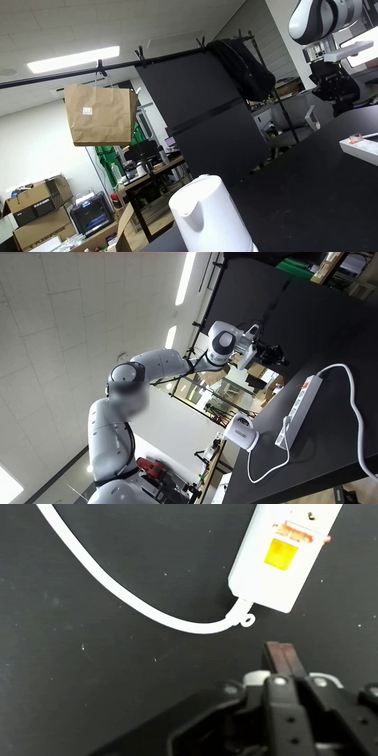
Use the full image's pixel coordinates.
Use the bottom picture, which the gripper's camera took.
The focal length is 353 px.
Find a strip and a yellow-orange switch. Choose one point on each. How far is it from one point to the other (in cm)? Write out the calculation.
Strip: pixel (263, 565), depth ~ 26.1 cm
Yellow-orange switch: pixel (281, 553), depth ~ 25.8 cm
Difference in the image plane ~ 1.5 cm
Depth difference = 26.1 - 25.8 = 0.3 cm
Straight-line distance = sqrt(difference in the image plane**2 + depth difference**2) = sqrt(1.5**2 + 0.3**2) = 1.5 cm
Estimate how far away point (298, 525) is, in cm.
25.6
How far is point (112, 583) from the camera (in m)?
0.293
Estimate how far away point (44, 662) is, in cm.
32.5
